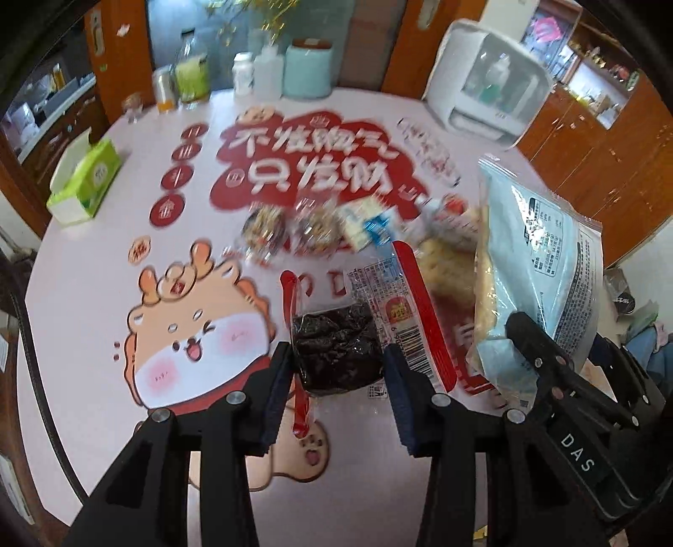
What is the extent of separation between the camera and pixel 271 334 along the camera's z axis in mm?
240

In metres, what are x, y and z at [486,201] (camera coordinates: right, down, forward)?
(0.090, -0.050, 0.129)

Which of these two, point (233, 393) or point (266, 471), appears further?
point (266, 471)

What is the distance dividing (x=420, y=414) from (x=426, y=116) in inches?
25.52

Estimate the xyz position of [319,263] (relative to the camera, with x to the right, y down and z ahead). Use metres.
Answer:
(-0.016, -0.024, 0.280)

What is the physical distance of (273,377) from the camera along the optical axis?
89 mm

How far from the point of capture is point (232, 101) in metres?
0.420

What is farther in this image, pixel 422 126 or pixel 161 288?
pixel 422 126

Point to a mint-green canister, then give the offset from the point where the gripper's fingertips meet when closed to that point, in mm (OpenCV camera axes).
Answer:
(309, 67), offset (-49, -464, 245)

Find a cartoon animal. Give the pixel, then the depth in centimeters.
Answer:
[198,333], 22.7 centimeters

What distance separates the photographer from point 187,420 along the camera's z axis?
67mm

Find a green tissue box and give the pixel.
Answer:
(84, 181)

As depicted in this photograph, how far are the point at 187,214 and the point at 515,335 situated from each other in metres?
0.352

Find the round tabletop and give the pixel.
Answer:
(84, 303)

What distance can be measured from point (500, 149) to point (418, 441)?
2.387 ft

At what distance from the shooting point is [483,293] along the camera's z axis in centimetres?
13.7

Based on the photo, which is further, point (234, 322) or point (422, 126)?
point (422, 126)

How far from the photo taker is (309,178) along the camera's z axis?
336mm

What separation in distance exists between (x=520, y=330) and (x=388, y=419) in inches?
6.23

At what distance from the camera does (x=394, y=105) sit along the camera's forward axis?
0.494 m

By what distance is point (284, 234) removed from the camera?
11.01 inches
